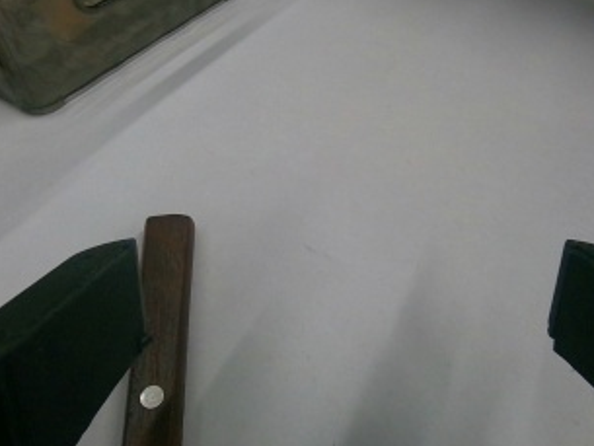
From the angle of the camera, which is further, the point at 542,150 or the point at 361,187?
the point at 542,150

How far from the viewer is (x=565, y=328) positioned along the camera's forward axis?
0.081 meters

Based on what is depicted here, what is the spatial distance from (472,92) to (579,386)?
15.3cm

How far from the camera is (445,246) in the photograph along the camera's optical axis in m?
0.161

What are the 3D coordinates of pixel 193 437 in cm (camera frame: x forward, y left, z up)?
(11.4, 2.8, -5.8)

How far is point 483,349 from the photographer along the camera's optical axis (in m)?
0.137

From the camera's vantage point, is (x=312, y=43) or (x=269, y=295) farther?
(x=312, y=43)

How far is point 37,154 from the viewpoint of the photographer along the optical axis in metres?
0.169

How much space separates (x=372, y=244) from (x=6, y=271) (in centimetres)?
12.4

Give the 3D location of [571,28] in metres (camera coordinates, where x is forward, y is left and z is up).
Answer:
(0.281, -0.186, 0.132)

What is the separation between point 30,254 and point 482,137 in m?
0.196

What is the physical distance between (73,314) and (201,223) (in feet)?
0.308

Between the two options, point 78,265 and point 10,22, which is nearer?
point 78,265

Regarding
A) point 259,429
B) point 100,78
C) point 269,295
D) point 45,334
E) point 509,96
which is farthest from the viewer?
point 509,96

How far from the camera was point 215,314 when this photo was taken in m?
0.136

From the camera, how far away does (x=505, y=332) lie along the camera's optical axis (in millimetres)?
141

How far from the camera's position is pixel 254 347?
0.130m

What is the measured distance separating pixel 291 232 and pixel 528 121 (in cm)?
14.4

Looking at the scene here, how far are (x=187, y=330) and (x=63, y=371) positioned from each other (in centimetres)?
6.4

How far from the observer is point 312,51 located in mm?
233

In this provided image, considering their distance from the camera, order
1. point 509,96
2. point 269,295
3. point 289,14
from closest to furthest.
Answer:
point 269,295 → point 509,96 → point 289,14

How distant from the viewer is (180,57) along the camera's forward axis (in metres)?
0.217

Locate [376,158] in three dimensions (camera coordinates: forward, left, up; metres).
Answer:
(0.186, -0.035, 0.028)
